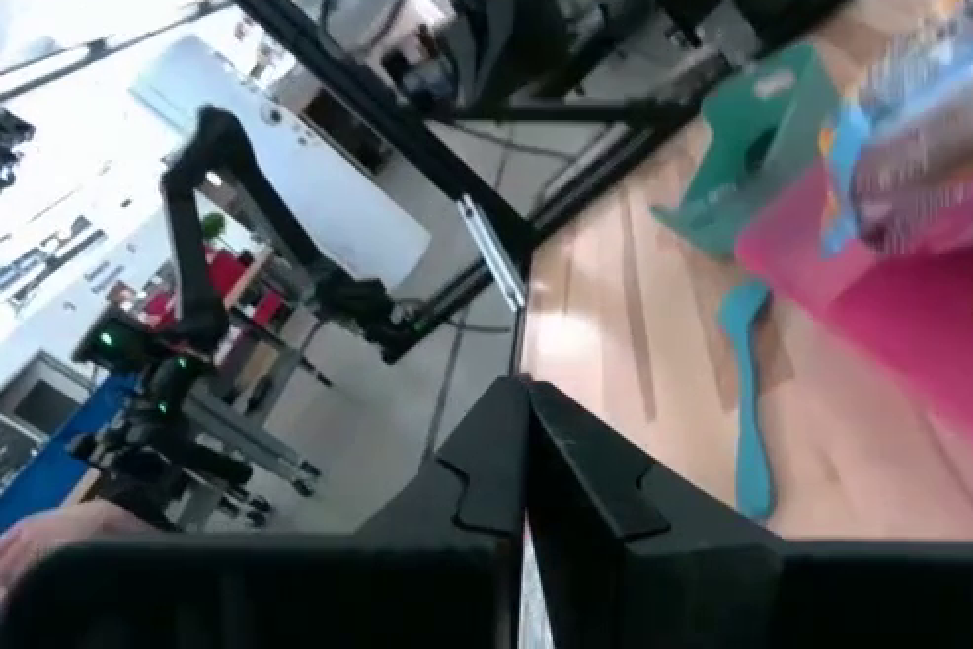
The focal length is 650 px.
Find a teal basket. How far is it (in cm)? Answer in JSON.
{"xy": [752, 107], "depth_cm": 51.3}
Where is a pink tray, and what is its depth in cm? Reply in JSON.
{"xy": [893, 304], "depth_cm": 32.7}
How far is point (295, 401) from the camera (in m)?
4.65
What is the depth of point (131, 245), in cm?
506.2
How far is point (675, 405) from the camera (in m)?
0.41
